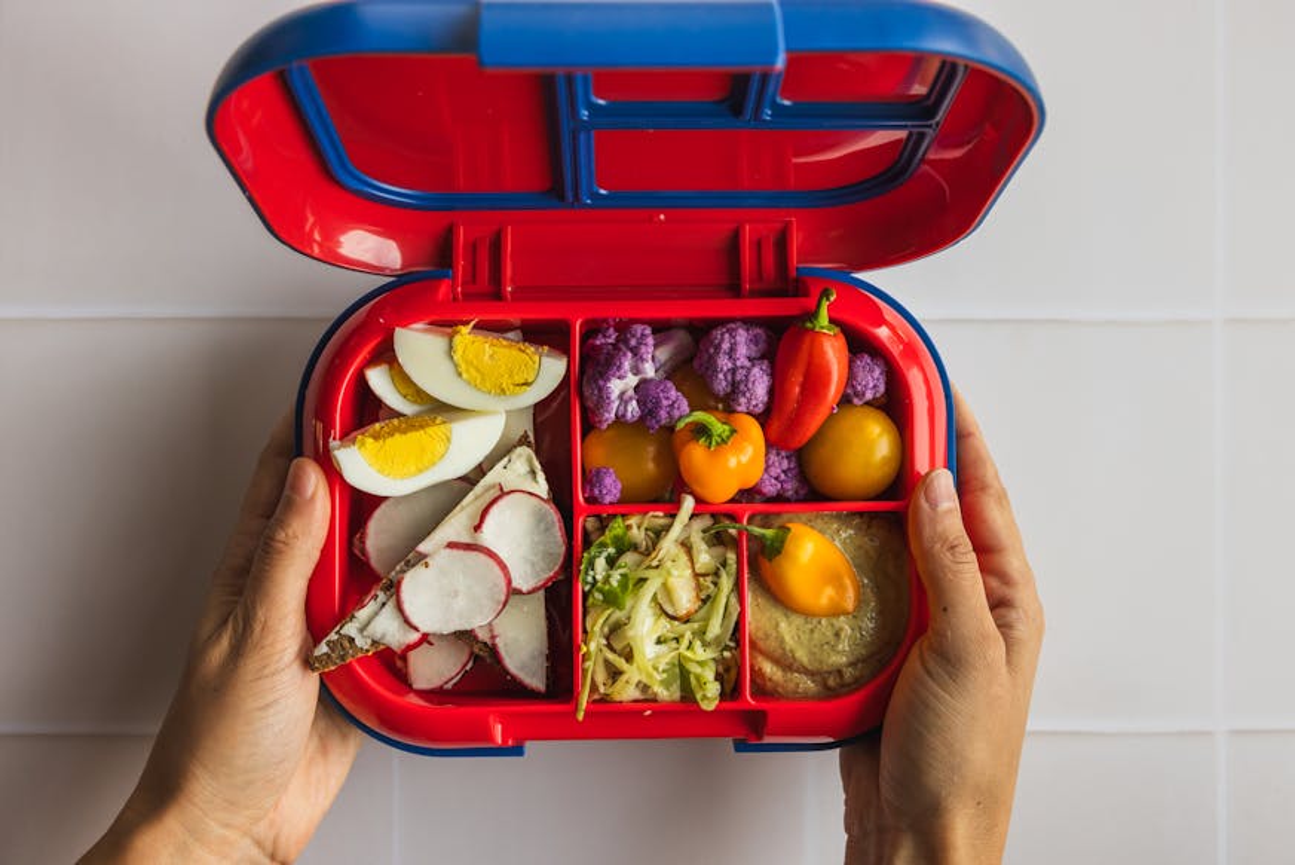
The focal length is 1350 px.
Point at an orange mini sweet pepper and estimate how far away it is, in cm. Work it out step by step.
Location: (804, 568)
Edges: (719, 523), (857, 607)
Size in the image = sqrt((857 - 719)**2 + (607 - 523)**2) = 162 px
Real size ~ 5.3 cm
Distance from the camera = focal length * real size / size in the image = 1350 * 5.3 / 162 = 44.2 cm
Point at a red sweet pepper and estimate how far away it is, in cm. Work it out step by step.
Location: (807, 378)
Edges: (786, 449), (832, 290)
Size in the image = sqrt((832 - 786)**2 + (449 - 290)**2) = 166 px
Real size ~ 5.4 cm
Distance from the camera = focal length * real size / size in the image = 1350 * 5.4 / 166 = 43.9 cm
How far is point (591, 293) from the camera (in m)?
0.463
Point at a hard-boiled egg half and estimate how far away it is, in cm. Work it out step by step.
Location: (416, 449)
Edges: (337, 468), (502, 430)
Size in the image = sqrt((502 - 337)**2 + (468 - 430)**2) = 169 px
Real size ~ 5.6 cm
Distance from the camera = focal length * real size / size in the image = 1350 * 5.6 / 169 = 44.7 cm
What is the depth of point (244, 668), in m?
0.442
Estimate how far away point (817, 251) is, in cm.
47.0
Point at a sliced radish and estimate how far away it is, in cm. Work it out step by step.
Location: (406, 523)
Edges: (360, 556), (462, 480)
Size in the image = sqrt((462 - 360)**2 + (556 - 480)**2) = 127 px
Real size ~ 4.3 cm
Distance from the camera = focal length * real size / size in the image = 1350 * 4.3 / 127 = 45.7 cm
